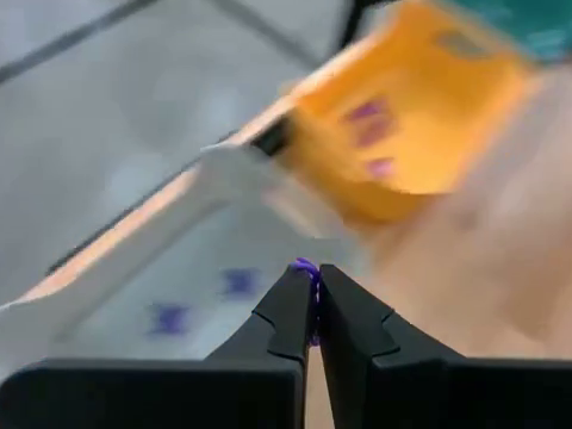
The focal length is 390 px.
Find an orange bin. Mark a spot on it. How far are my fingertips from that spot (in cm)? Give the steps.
Where the fingertips would meet: pixel (314, 285), depth ≈ 11.0 cm
Orange bin: pixel (399, 118), depth ≈ 39.6 cm
Forward = object depth - fingertip depth = 39.6 - 11.0 = 28.6 cm
Right of the fingertips ≈ 11.4 cm
Down from the fingertips ≈ -12.1 cm
Distance = √(forward² + right² + down²) = √(28.6² + 11.4² + (-12.1)²) = 33.1 cm
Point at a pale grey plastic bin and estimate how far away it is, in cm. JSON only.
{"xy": [169, 293], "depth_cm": 29.6}
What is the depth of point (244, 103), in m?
1.476
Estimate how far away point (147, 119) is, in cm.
140.0
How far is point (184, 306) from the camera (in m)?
0.294
